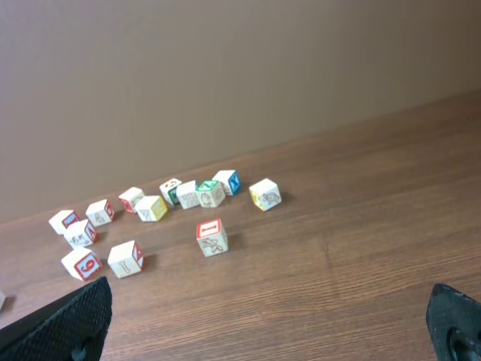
If a divider is placed between the blue-marked cube seen at column 225, row 176 and the baseball cube seen at column 125, row 260, on which side of it in the image does the blue-marked cube seen at column 225, row 176 end up, left or right?
(1) right
(2) left
1
Suppose this picture is shown in an ordinary, unmirrored preview. Does the baseball cube seen at column 125, row 260 appear on the right or left side of the blue-marked cube seen at column 225, row 176?
(1) left
(2) right
1
